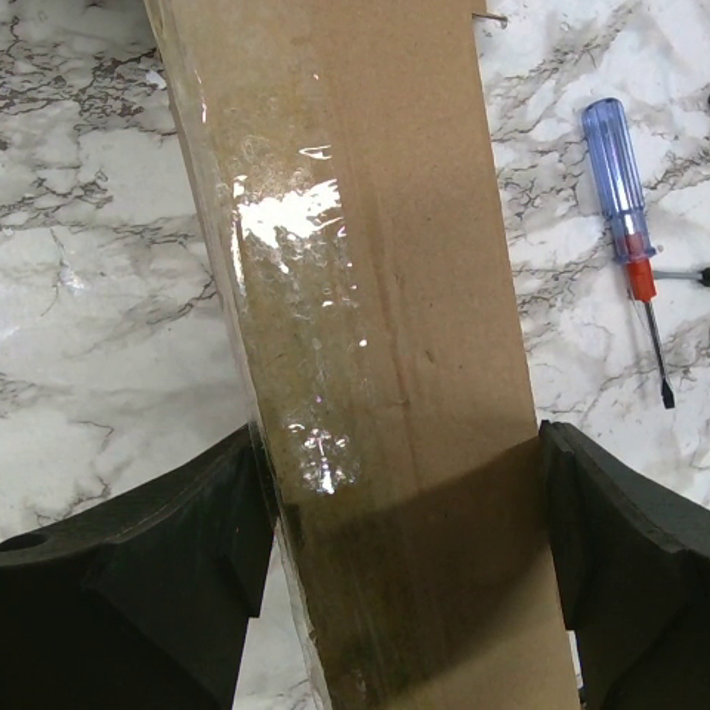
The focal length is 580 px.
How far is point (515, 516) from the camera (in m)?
0.13
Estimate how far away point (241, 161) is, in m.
0.10
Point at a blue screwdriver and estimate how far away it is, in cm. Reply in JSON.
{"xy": [604, 119], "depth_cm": 33.5}
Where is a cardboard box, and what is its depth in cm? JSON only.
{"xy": [332, 114], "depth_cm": 11.0}
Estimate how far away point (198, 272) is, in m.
0.27
